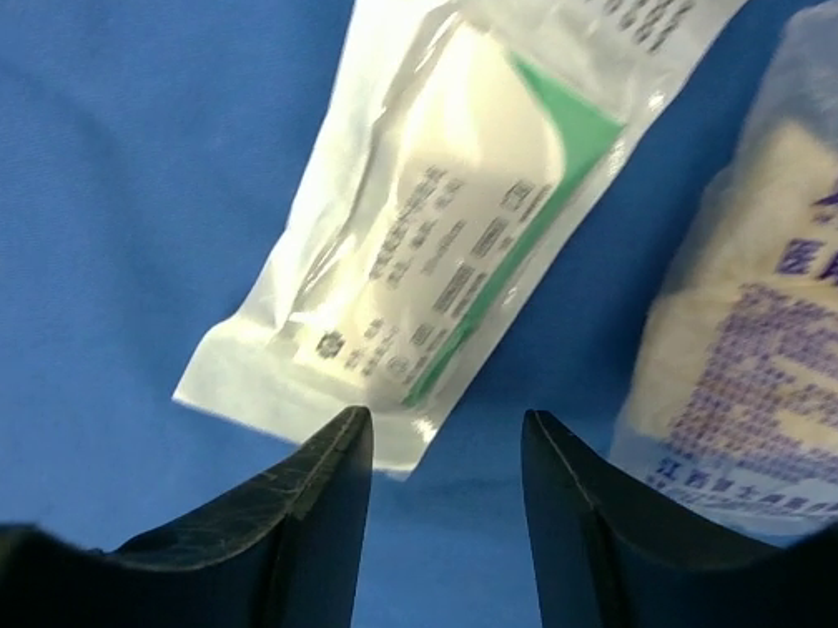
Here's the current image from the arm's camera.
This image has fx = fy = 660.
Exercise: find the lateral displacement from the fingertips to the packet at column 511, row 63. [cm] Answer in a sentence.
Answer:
The lateral offset of the packet at column 511, row 63 from the gripper fingertips is 1.4 centimetres right.
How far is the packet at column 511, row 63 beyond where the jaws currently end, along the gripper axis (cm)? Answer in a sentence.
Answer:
The packet at column 511, row 63 lies ahead of the gripper tips, along the gripper axis, by 3.0 centimetres.
